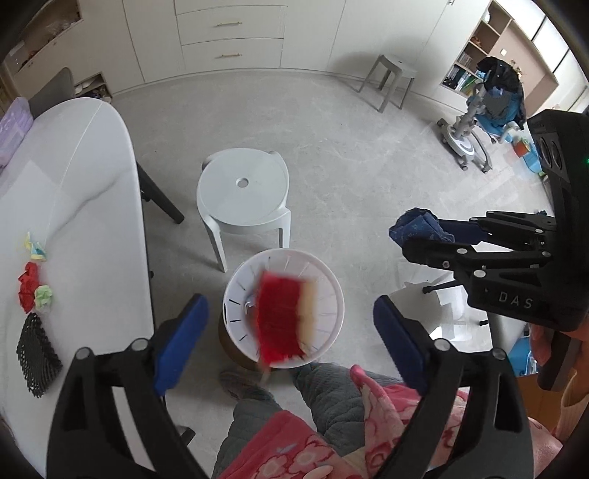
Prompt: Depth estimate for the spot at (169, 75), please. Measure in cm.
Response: 133.7 cm

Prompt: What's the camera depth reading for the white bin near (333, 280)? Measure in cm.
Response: 47.6 cm

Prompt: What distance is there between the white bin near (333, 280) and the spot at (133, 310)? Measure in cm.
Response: 38.4 cm

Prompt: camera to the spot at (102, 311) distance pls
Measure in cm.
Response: 19.4 cm

